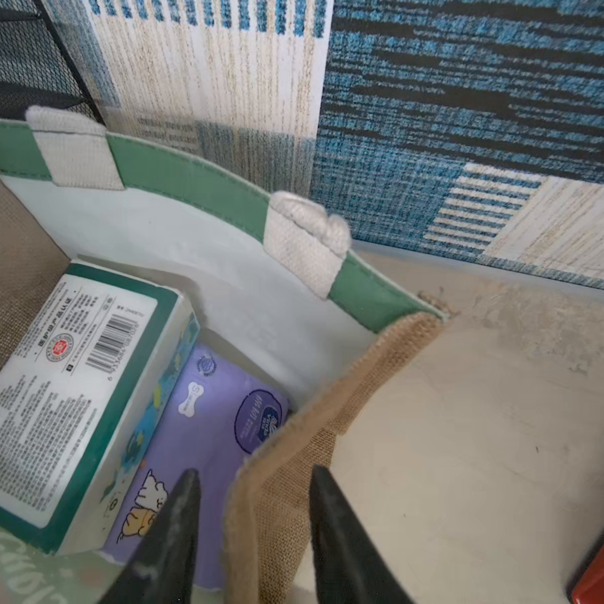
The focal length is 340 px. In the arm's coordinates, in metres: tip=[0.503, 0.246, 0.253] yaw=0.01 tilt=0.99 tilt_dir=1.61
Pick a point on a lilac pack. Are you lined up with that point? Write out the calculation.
Lilac pack: pixel (226, 409)
Spot straight below the gripper: (268, 506)
Error right in the image ≈ -0.029 m
Error up in the image ≈ 0.056 m
Image right, in the arm's axes = (cos(yaw), sin(yaw)) = (cos(0.01), sin(0.01)) = (1.000, 0.010)
Image up, in the arm's axes = (-sin(yaw), cos(yaw)) = (-0.010, 1.000)
Move = error right × image right + error up × image up = -0.029 × (1.000, 0.010) + 0.056 × (-0.010, 1.000) = (-0.030, 0.056) m
Goal = tip + move = (0.503, 0.246) + (-0.030, 0.056) = (0.473, 0.302) m
Length of the move = √((-0.030)² + 0.056²) = 0.064 m
Lined up (within 0.02 m)? 0.064 ≥ 0.02, so no
